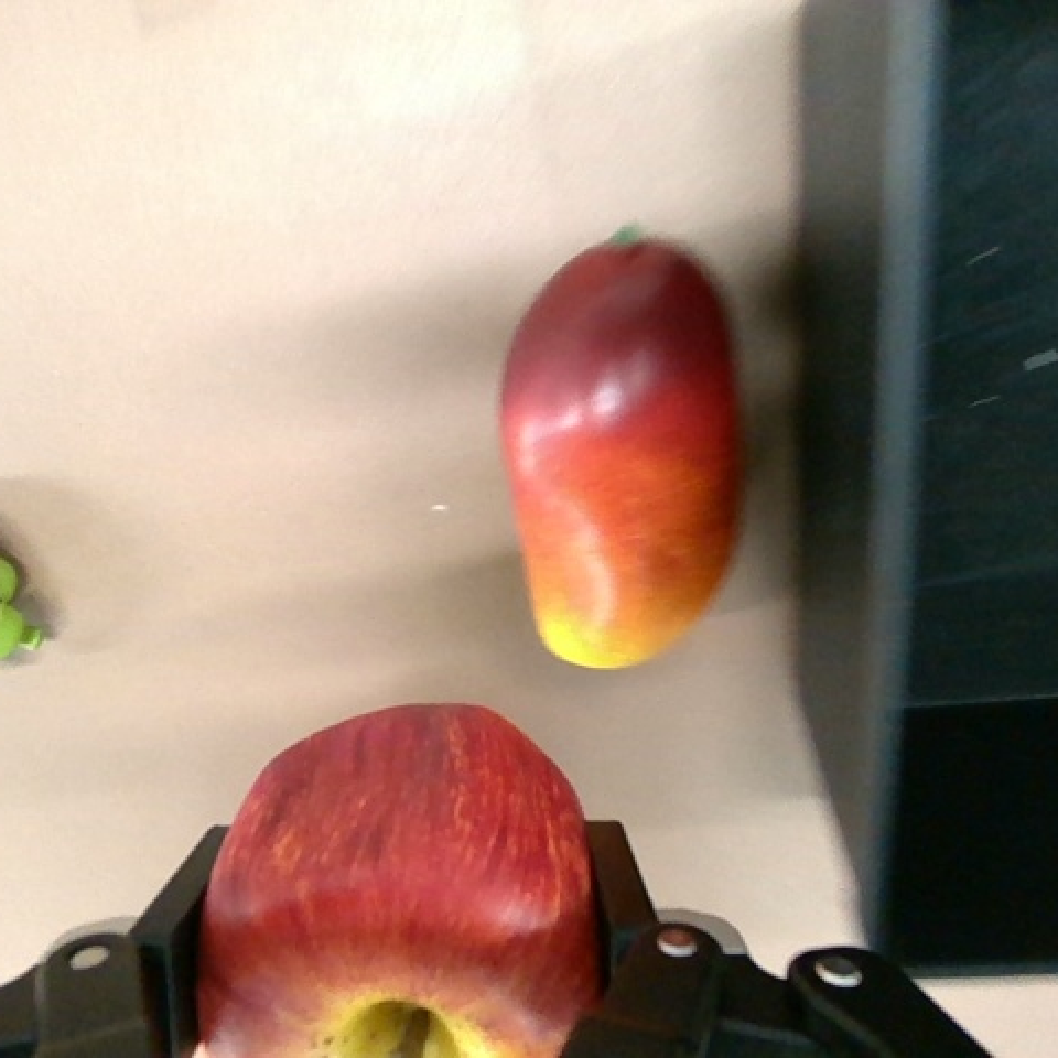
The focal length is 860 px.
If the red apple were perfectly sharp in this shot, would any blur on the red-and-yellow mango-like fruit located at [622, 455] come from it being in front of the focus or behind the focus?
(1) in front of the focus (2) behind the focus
2
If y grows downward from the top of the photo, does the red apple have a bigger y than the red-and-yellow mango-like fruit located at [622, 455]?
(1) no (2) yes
2
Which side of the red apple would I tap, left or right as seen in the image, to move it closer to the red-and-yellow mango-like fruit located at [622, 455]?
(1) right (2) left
2
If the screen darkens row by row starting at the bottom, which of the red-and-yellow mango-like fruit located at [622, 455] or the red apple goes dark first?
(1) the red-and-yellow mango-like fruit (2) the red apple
2
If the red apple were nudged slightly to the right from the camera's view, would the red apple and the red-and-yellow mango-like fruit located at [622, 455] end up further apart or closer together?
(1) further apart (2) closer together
2
